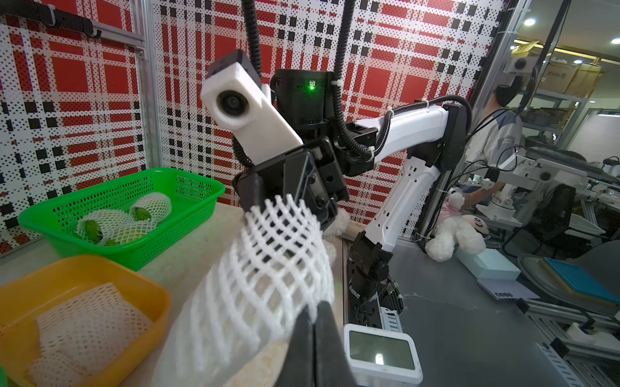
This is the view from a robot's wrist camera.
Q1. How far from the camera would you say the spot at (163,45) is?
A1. 689 millimetres

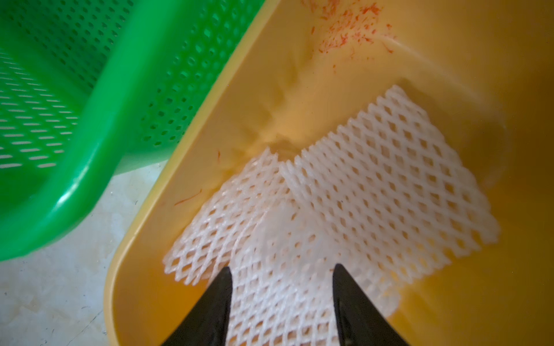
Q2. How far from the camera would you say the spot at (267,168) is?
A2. 122 millimetres

